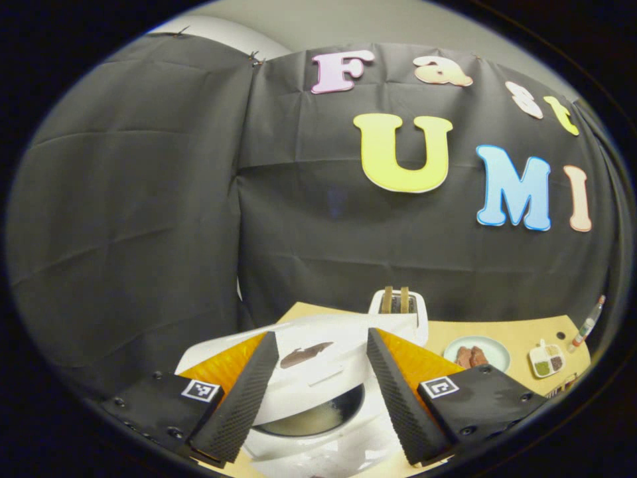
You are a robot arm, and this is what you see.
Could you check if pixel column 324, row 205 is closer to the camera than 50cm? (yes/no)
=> no
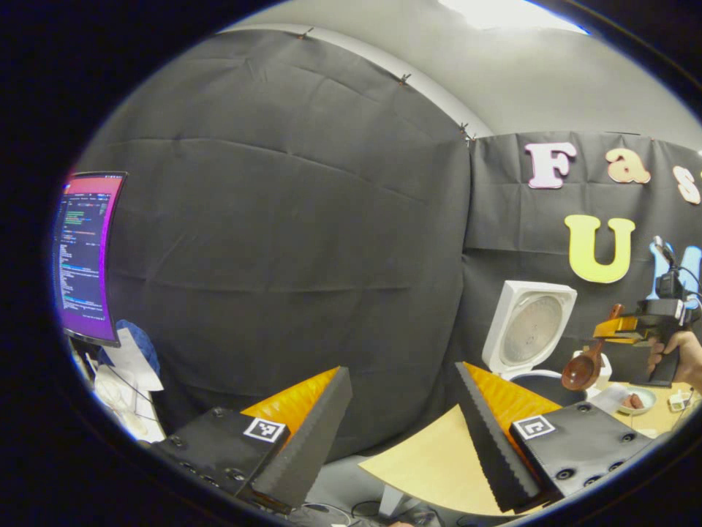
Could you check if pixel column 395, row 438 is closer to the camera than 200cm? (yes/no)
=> yes
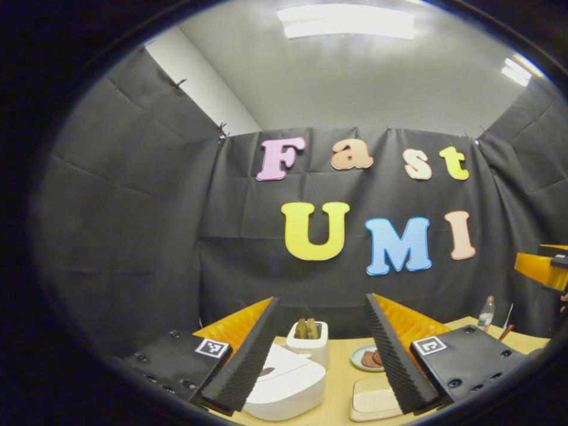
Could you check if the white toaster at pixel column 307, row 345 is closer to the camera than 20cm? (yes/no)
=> no
